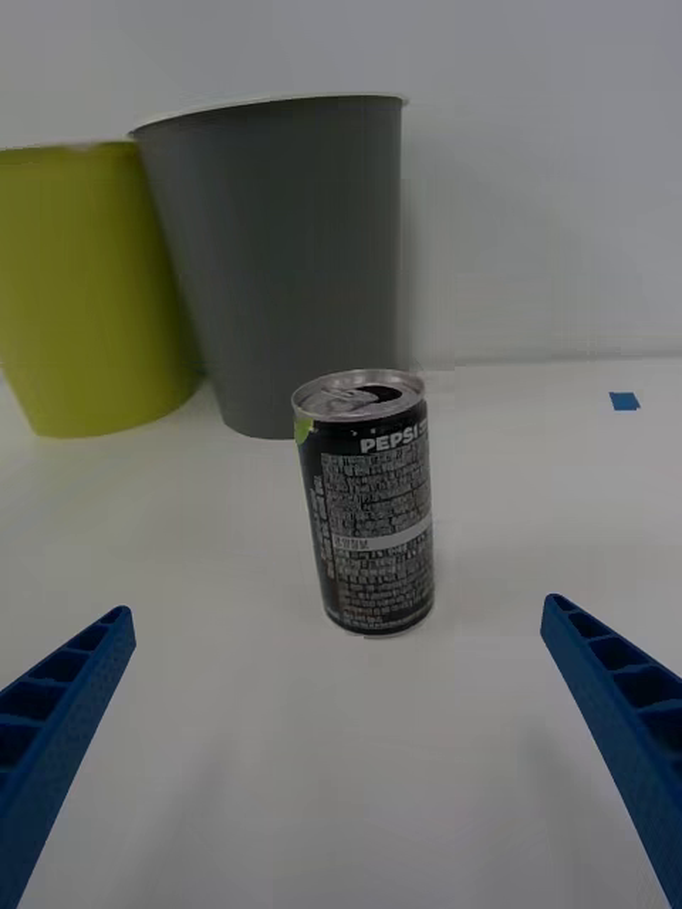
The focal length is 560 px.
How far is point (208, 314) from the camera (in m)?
0.42
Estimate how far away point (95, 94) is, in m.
0.53
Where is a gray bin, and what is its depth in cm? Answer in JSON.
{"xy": [283, 247], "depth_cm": 37.3}
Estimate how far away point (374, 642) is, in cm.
23.7
